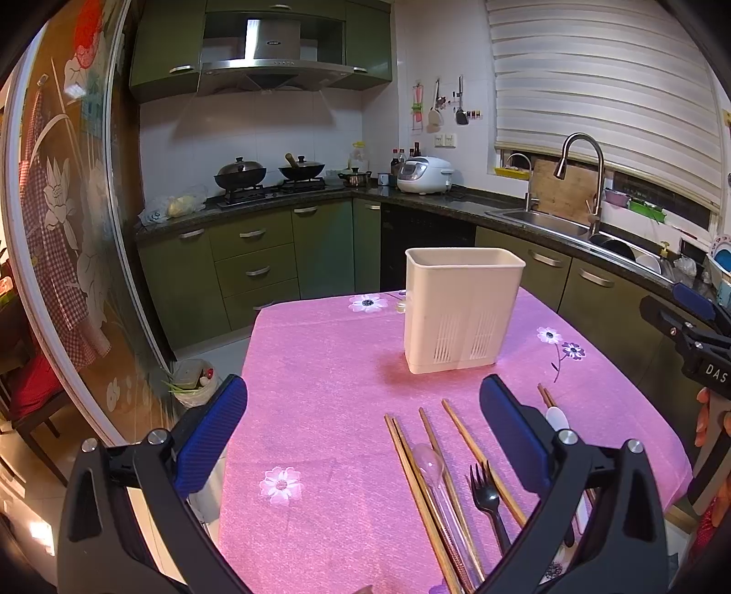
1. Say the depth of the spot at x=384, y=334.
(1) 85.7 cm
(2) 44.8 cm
2
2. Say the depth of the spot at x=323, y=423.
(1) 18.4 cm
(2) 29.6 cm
2
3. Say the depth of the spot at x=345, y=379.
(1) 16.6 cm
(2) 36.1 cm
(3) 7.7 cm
2
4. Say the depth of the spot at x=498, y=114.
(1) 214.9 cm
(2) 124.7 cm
2
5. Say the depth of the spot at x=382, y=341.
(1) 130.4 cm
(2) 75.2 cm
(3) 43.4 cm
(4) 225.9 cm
3
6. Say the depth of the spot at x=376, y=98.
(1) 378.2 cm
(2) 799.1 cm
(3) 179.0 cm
3
